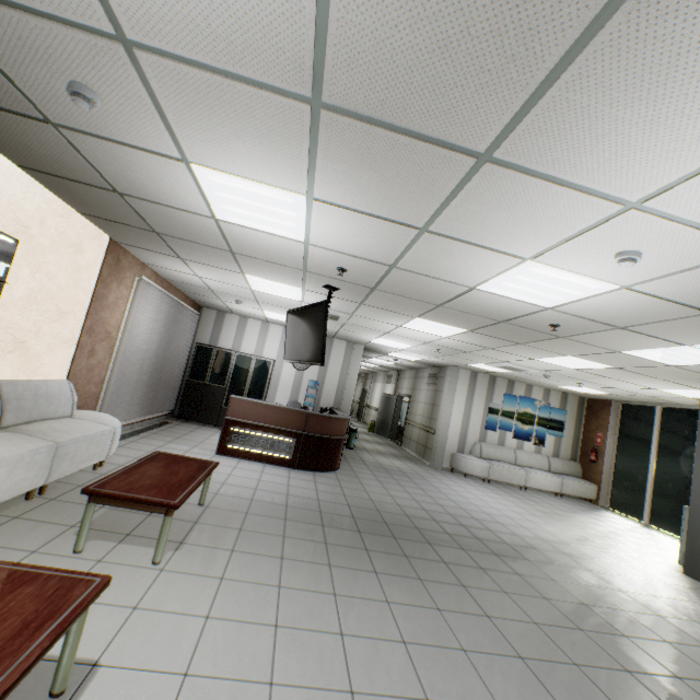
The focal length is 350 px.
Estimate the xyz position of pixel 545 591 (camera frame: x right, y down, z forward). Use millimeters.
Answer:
(2303, 2845, 4129)

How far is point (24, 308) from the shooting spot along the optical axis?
4.06 meters

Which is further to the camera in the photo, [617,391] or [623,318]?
[617,391]

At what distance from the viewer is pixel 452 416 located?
11.3 m

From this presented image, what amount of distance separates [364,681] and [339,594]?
3.03ft

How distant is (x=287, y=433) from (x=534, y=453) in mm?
8653

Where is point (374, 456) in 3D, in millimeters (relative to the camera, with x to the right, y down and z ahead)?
(758, 3283, 10773)

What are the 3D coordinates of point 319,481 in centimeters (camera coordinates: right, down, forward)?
(-57, 251, 668)

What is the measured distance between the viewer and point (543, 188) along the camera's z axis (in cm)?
219

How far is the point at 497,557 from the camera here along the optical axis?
4.85 meters

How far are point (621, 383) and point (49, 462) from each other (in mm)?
10343

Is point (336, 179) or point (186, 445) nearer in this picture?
point (336, 179)

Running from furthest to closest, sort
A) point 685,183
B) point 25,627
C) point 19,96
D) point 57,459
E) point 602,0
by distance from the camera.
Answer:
1. point 57,459
2. point 19,96
3. point 685,183
4. point 25,627
5. point 602,0

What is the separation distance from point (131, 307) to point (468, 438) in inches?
390

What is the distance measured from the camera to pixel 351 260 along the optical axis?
13.5 ft

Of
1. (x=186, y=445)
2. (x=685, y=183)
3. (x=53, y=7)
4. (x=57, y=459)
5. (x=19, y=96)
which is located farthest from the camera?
(x=186, y=445)

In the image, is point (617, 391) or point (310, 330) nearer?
point (310, 330)

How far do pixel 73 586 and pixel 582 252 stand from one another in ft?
13.1

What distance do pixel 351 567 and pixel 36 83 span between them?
4.72 metres

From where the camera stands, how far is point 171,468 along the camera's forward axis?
392 cm

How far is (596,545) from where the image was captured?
6477 millimetres

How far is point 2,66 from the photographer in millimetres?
2152

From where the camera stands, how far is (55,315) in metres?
4.57
